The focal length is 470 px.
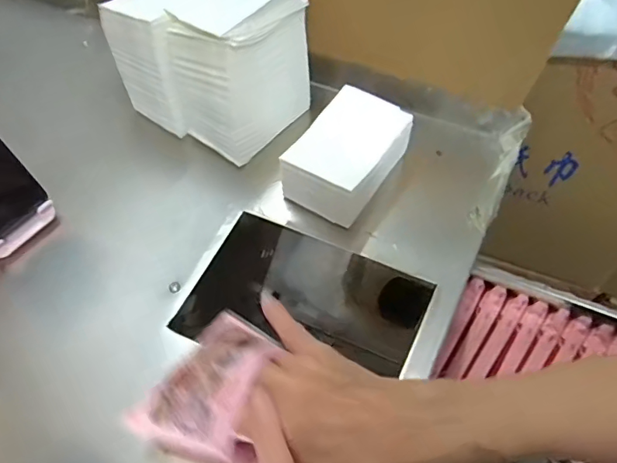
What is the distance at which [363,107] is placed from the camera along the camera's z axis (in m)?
0.417

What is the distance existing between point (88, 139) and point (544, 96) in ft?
1.585

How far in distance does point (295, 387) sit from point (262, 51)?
0.277 meters

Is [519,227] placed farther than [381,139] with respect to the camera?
Yes

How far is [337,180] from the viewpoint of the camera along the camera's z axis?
36.8 centimetres

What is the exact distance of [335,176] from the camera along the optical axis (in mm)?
372

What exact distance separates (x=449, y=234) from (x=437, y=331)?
0.300 ft

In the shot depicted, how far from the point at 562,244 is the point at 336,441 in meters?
0.571

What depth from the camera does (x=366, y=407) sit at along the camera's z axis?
257 millimetres

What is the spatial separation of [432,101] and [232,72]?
0.639 ft

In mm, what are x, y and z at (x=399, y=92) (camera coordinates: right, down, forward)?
(84, -128, 474)

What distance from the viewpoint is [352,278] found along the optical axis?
0.508 meters

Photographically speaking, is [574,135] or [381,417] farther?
[574,135]

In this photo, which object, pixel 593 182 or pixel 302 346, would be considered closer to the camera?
pixel 302 346

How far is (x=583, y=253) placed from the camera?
691 mm

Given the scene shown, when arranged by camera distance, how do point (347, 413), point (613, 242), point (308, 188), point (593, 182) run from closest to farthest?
point (347, 413) < point (308, 188) < point (593, 182) < point (613, 242)

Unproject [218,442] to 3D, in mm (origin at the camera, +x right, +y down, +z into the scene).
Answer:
(-53, 124, 257)

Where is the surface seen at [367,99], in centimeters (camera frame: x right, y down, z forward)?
(4.8, -10.8, 42.2)

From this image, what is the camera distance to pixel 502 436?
276 millimetres

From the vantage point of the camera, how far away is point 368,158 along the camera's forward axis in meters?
0.388

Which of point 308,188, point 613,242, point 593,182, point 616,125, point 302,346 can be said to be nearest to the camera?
point 302,346

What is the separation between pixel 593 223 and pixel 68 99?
0.659 meters

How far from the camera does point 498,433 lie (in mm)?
276
